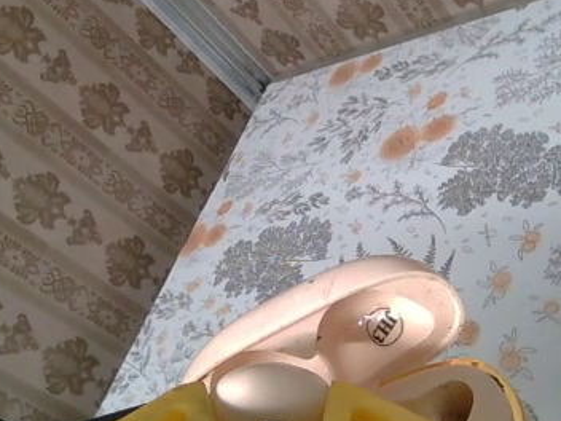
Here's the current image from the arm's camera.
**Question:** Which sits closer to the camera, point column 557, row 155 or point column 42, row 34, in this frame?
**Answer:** point column 557, row 155

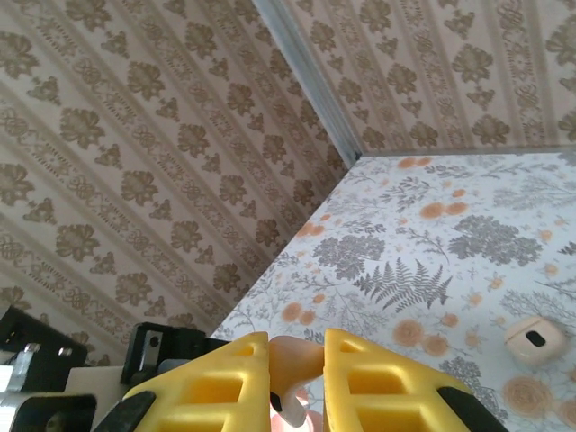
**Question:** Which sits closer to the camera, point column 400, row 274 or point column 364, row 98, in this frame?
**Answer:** point column 400, row 274

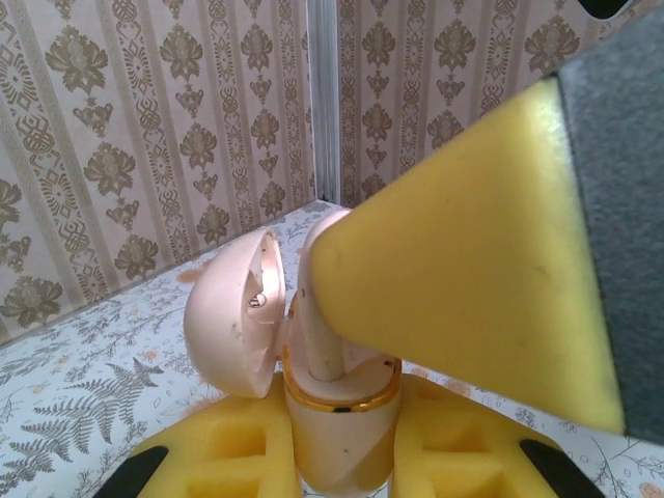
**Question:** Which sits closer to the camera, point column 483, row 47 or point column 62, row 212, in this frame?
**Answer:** point column 62, row 212

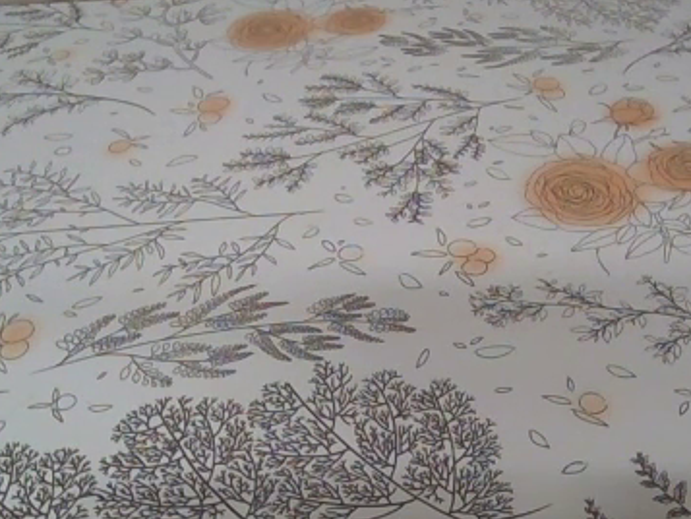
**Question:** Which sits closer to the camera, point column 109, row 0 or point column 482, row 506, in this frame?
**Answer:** point column 482, row 506

